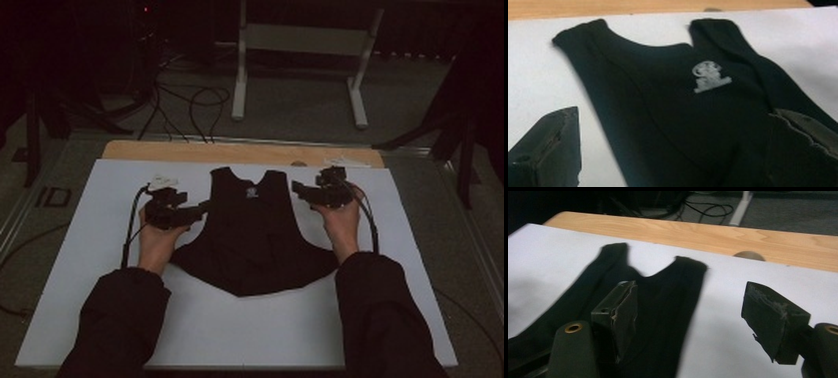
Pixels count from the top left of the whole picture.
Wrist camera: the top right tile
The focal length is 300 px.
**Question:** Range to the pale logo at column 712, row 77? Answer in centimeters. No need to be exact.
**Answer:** Around 26 cm.

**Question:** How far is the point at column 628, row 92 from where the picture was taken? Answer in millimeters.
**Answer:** Roughly 219 mm.

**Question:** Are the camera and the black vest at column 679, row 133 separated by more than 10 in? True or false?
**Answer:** false

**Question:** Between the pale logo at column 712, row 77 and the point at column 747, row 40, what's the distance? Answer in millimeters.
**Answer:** I get 118 mm.

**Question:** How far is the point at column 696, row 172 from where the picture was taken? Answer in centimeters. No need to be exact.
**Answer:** It's roughly 19 cm from the lens.

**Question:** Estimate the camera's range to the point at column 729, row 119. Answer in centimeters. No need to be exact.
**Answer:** Its depth is about 24 cm.

